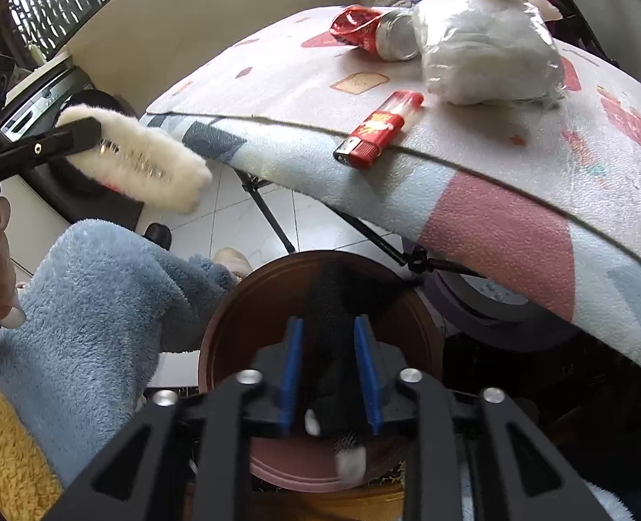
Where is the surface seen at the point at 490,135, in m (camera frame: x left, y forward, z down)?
(-0.101, 0.129, -0.074)

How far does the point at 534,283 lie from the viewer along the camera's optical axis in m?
0.093

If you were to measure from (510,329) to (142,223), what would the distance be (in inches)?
54.53

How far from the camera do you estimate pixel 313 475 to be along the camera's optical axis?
21.5 centimetres

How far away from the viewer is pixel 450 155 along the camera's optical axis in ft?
0.421

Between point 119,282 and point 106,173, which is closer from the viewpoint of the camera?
point 106,173

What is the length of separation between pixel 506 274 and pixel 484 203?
1.40 inches

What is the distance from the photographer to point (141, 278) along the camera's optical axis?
0.930 feet

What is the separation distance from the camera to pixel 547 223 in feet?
0.316

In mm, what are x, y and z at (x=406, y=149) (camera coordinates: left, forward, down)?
(-48, 140, -62)

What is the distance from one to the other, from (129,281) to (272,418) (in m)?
0.287

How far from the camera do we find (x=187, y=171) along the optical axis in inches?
4.69

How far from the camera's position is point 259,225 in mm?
849

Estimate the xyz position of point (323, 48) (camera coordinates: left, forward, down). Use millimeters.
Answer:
(-2, 275, -270)

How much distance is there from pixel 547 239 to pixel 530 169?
0.043m

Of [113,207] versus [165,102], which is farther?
[113,207]

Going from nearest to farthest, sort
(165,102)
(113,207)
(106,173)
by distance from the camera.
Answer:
(106,173), (165,102), (113,207)

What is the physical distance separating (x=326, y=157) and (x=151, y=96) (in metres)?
1.339

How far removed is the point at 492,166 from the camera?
0.117 meters

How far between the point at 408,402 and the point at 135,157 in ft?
0.531

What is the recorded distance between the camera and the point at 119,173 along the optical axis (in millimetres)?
115

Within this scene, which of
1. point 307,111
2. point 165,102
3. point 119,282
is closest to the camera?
point 307,111

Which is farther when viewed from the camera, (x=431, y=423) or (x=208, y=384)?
(x=208, y=384)
